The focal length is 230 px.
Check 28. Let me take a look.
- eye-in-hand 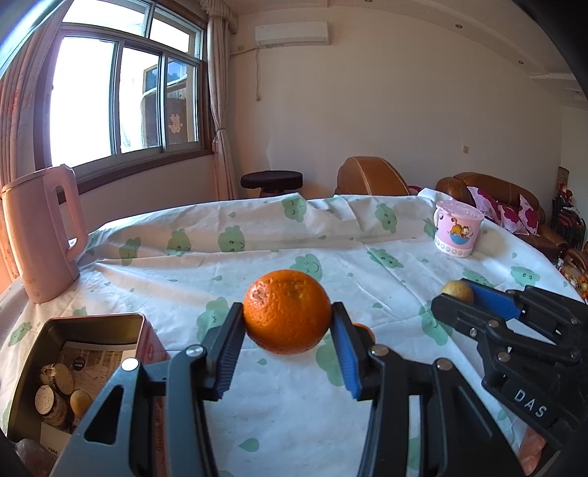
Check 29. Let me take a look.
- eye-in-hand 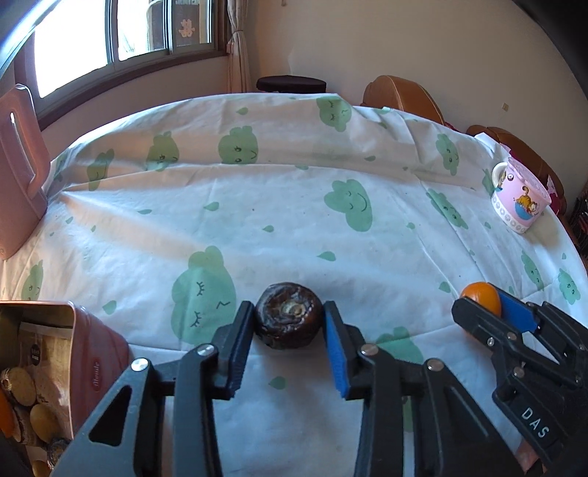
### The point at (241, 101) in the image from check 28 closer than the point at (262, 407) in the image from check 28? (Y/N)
N

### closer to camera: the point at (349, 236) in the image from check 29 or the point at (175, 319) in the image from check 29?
the point at (175, 319) in the image from check 29

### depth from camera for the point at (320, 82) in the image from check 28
1.89m

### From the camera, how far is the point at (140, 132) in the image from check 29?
0.20m

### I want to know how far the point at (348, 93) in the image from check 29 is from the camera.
1.79m

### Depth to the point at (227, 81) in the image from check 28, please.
1.82m

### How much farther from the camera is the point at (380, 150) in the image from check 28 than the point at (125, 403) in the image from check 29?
2.09m

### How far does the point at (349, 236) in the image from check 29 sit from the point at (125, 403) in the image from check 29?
0.17m

